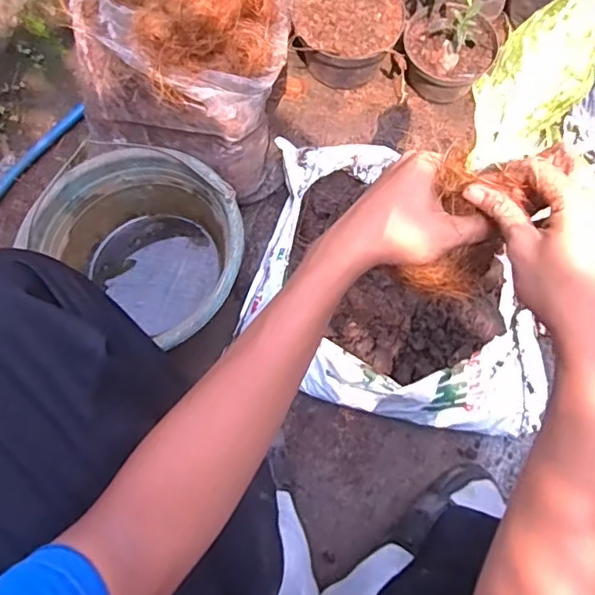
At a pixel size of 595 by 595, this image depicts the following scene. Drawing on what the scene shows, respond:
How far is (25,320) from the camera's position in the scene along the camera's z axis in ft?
1.359

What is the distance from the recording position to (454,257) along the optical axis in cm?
42.7

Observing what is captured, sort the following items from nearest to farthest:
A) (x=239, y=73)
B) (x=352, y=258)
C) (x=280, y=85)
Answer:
(x=352, y=258) → (x=239, y=73) → (x=280, y=85)

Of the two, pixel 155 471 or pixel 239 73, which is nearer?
pixel 155 471

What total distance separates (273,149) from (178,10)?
323mm

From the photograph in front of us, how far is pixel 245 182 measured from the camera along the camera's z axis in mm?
769

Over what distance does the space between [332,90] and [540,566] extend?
73.1 centimetres

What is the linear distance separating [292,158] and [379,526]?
48.3 centimetres

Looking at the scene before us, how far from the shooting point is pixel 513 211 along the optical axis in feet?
1.227

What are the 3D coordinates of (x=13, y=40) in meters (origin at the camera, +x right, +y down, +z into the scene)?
(-0.457, -0.421, 0.900)

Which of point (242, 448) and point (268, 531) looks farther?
point (268, 531)

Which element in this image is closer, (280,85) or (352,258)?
(352,258)

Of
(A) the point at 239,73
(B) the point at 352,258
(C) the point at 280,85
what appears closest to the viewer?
(B) the point at 352,258

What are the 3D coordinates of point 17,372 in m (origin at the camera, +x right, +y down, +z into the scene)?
(-0.183, 0.042, 0.418)

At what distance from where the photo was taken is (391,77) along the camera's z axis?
0.891 m

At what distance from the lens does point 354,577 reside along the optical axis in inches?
26.67

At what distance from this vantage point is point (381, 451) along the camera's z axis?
763 mm

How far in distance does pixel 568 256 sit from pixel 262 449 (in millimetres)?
243

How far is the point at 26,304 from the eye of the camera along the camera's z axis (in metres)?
0.415

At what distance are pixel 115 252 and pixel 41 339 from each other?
421 mm

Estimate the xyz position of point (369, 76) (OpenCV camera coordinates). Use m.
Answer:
(0.122, -0.371, 0.890)

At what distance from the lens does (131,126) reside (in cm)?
70.6

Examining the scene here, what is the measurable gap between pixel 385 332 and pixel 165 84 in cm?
38.2
